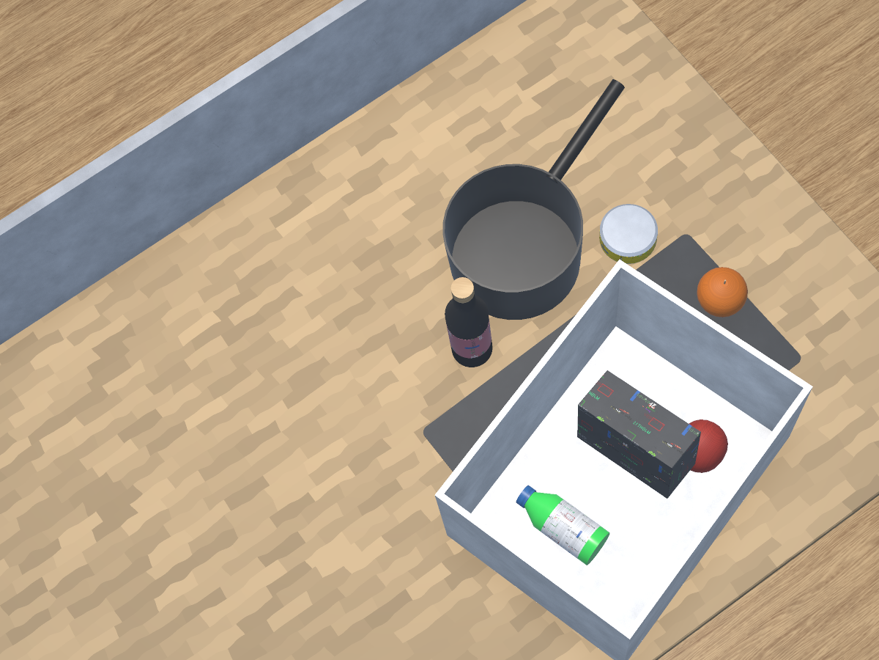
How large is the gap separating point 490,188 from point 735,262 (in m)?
0.376

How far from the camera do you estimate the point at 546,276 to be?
2.270 m

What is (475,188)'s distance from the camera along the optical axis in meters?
2.244

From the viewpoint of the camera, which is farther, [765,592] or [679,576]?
[765,592]

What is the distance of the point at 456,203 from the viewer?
2227 millimetres

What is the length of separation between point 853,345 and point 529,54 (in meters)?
0.675

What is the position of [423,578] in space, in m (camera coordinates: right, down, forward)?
(-0.023, 0.343, 2.128)

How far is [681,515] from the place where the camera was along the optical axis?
6.979 feet

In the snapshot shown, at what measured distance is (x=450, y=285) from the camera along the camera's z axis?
2.281 m

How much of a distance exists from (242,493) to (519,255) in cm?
53.7

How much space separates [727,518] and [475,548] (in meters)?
0.341

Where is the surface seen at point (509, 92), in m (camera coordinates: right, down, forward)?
(0.109, -0.368, 2.388)

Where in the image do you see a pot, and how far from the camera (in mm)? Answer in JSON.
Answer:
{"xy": [521, 229], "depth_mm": 2300}

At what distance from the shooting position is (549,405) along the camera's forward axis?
216.6 cm

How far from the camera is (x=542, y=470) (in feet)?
7.102

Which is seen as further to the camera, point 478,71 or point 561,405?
point 478,71

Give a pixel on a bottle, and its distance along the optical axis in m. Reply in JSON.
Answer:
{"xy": [468, 325], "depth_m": 2.090}

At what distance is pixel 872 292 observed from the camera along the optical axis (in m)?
2.226
